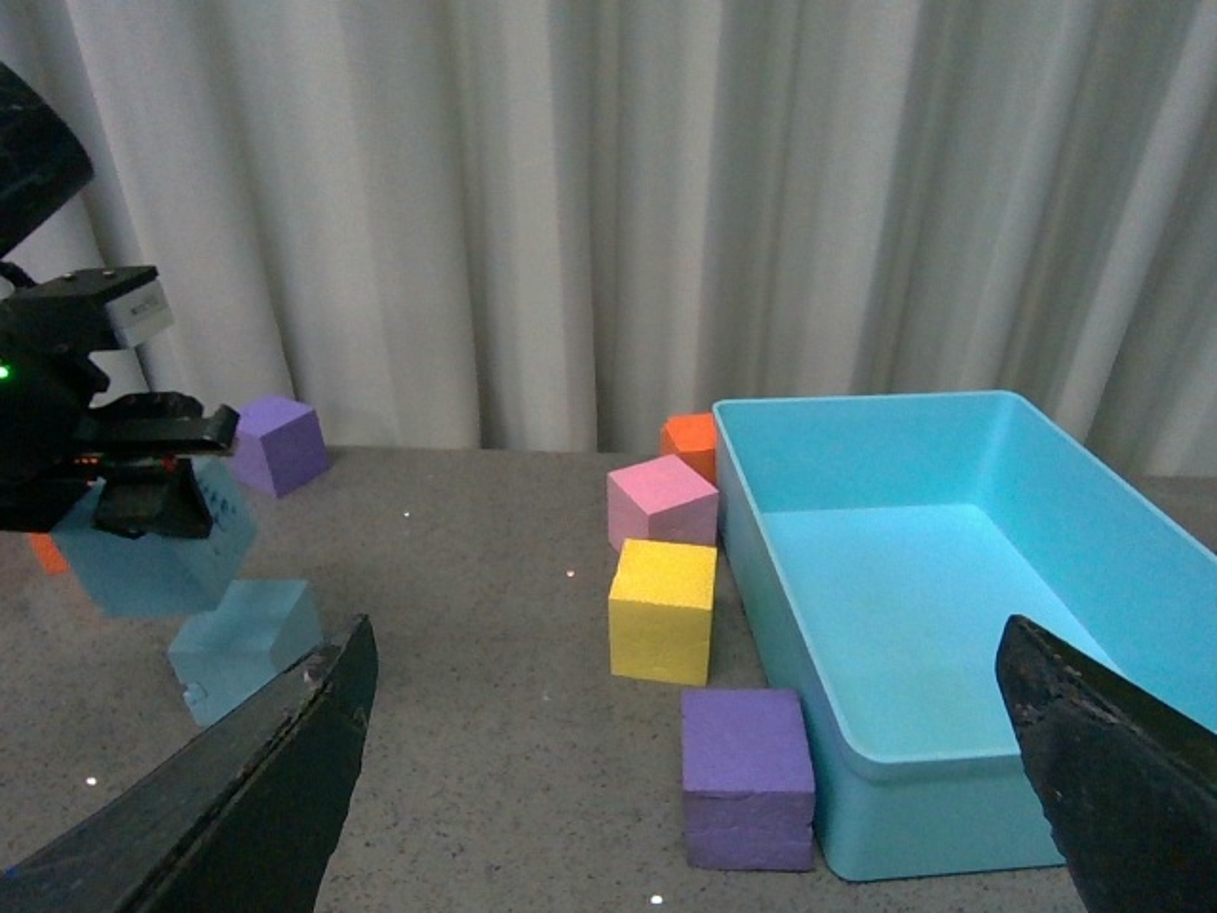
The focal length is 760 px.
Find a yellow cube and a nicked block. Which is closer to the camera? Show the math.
Yellow cube: at (660, 598), depth ≈ 42.7 cm
Nicked block: at (660, 503), depth ≈ 51.5 cm
Compare the depths: 42.7 < 51.5
Closer to the camera: yellow cube
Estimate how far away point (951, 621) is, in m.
0.498
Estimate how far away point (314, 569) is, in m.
0.554
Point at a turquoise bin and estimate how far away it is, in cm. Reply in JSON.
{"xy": [894, 524], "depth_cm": 59.5}
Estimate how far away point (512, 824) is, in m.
0.377
